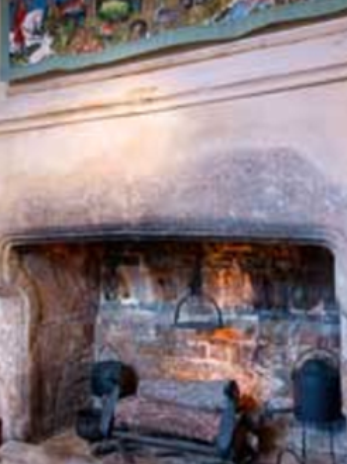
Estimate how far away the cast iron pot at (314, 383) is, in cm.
258.0
